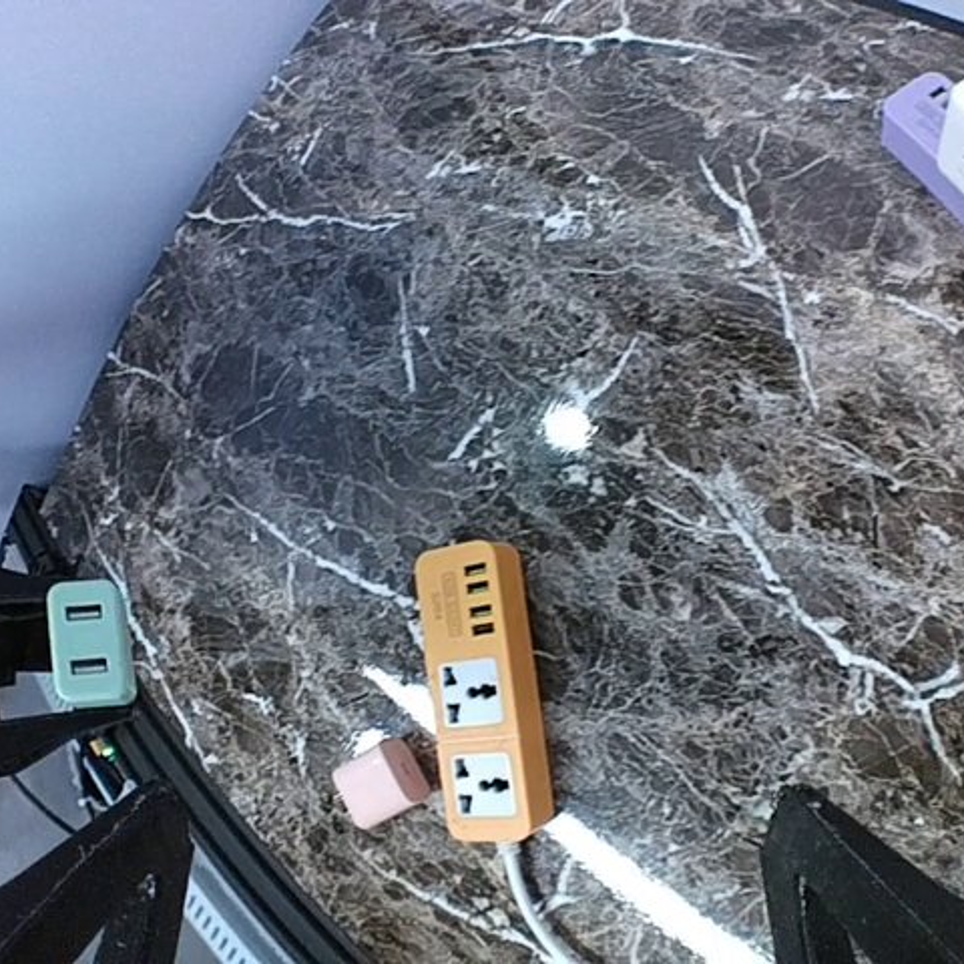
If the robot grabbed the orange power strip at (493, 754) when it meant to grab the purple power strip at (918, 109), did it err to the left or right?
left
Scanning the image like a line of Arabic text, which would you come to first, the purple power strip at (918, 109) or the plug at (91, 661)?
the purple power strip
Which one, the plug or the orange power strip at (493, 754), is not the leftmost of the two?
the orange power strip
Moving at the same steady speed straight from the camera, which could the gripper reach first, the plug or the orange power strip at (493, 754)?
the plug
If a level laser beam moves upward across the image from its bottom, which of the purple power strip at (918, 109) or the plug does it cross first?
the plug
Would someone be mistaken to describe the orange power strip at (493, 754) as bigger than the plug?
no
